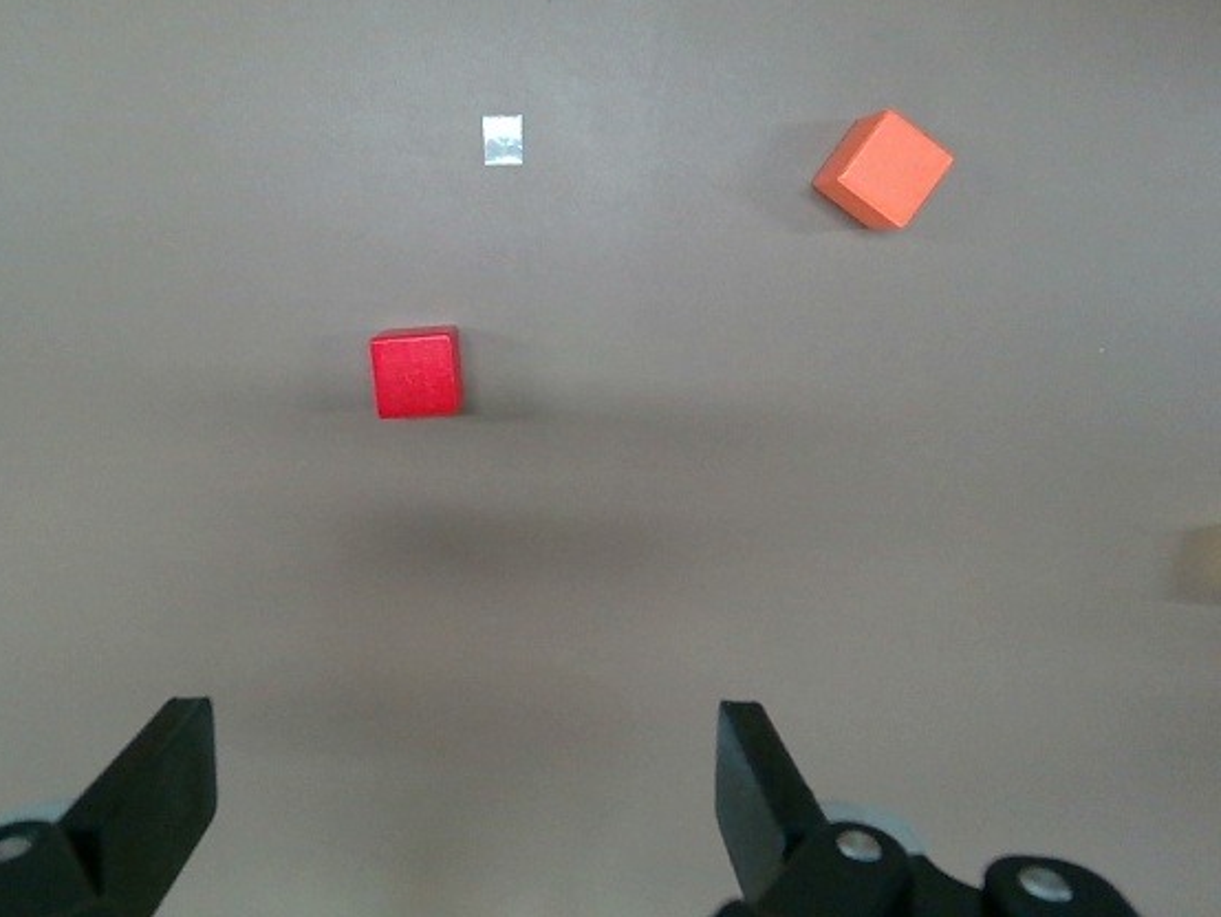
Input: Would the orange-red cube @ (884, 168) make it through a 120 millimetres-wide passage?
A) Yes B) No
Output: A
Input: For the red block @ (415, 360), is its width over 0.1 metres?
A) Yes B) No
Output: B
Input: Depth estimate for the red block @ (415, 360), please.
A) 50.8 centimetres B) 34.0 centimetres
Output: A
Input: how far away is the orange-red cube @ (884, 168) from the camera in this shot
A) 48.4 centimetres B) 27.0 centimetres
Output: A
